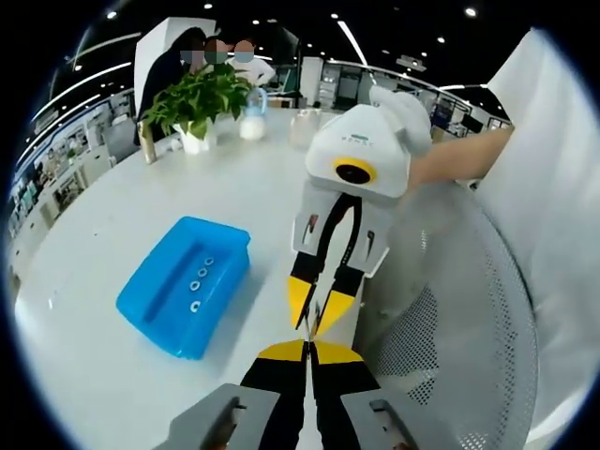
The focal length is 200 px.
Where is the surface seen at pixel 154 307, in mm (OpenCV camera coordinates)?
(-212, 86, 195)

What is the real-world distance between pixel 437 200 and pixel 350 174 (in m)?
0.209

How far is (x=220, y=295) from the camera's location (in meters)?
0.202

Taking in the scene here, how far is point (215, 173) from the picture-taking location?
453 mm

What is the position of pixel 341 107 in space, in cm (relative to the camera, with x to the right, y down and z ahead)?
(83.7, -371.6, 442.3)

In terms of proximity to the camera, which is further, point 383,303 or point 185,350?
point 383,303

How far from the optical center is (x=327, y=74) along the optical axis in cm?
379.6

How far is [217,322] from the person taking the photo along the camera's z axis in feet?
0.661

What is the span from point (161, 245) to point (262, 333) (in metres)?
0.178

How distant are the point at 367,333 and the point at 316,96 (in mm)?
5818

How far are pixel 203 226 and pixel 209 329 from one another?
143 millimetres

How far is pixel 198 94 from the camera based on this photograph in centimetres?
37.6

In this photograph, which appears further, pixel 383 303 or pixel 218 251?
pixel 218 251

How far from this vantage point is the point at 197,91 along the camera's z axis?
14.68 inches

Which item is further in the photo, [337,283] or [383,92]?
[337,283]

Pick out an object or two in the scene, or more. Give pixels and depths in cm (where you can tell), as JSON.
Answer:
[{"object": "blue container", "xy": [185, 283], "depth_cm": 23.2}, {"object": "white table", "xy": [112, 216]}, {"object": "potted plant", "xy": [199, 98], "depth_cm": 39.0}]

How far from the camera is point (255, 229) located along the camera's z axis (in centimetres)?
32.3

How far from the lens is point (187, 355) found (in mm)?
146
